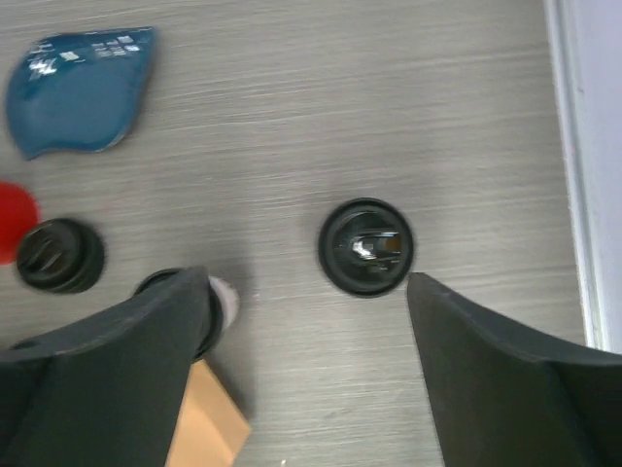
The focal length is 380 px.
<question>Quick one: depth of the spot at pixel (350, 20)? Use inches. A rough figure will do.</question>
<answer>18 in.</answer>
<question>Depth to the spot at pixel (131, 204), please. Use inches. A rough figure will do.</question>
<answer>18 in.</answer>
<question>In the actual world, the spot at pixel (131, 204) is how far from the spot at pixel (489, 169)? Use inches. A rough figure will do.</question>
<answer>17 in.</answer>
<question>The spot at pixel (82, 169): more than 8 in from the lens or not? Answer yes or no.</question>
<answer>Yes.</answer>
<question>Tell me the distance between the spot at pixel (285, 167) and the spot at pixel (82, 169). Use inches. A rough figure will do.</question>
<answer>10 in.</answer>
